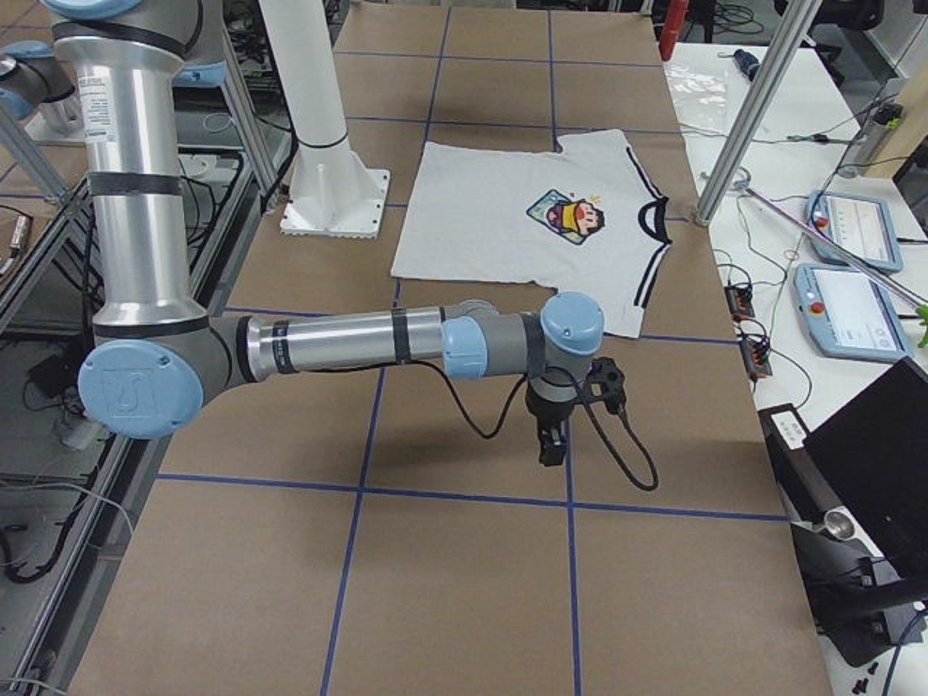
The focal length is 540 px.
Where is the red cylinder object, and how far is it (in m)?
(673, 23), 2.020 m
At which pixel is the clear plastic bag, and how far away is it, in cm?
(705, 99), 197.1 cm
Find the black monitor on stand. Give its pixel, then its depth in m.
(862, 563), 0.994 m
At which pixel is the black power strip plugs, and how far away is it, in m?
(756, 353), 1.292 m
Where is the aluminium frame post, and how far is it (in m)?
(796, 25), 1.013 m
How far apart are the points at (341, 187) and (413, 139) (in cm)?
41.5
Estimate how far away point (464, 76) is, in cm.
187.7
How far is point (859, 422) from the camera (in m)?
0.884
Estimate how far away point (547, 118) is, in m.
1.735
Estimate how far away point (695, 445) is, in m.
1.081
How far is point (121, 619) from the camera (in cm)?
89.8
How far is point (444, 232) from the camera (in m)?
1.425
